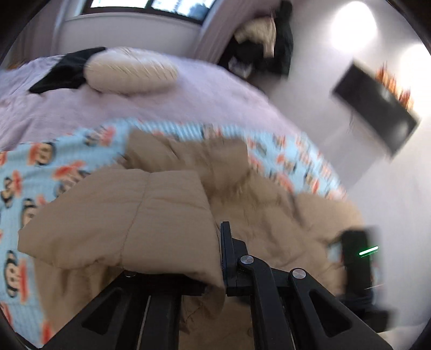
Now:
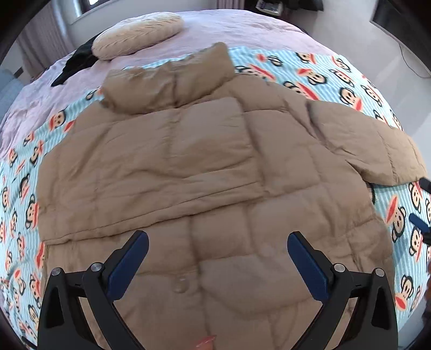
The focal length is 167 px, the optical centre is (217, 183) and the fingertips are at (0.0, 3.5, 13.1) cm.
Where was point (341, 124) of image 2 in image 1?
[310, 207]
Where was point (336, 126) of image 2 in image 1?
[308, 210]
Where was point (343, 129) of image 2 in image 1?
[311, 211]
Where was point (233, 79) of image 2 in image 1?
[250, 177]
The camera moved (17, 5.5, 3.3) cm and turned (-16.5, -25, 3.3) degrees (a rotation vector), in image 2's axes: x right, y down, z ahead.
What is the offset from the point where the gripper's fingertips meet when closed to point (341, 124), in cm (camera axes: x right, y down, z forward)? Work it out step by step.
Match in image 1: (310, 207)
Lens distortion: too large to triangulate
Depth by eye ≈ 21.2 cm
Right of the camera ≈ 21.3 cm
Down from the camera ≈ -10.2 cm
From the fingertips = (right, down, depth) - fingertips = (21.3, -10.2, 21.2) - (0.0, 3.5, 13.1) = (21.3, -13.7, 8.1) cm
Would closing now pinch that exact spot? no
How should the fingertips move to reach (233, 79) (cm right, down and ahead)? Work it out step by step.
Match in image 1: (250, 177)
Lens distortion: large, but it mostly cancels out here
Without the rotation = (250, 177) rotated by (16.5, 25, -3.3) degrees = (343, 114)
Shift in x = 343 - 233 = 110 px
Pixels from centre = 343 - 217 = 126 px
Depth = (focal length · move right - pixels from centre · move ahead) / shift = (167 · 17 - 126 · 3.3) / 110 = (2839 - 415.8) / 110 = 2423.2 / 110 = 22.0 cm
Right of the camera ≈ 2.5 cm
Down from the camera ≈ -16.1 cm
From the fingertips = (right, down, depth) - fingertips = (2.5, -16.1, 22.0) - (0.0, 3.5, 13.1) = (2.5, -19.6, 8.9) cm
Would closing now pinch that exact spot? no
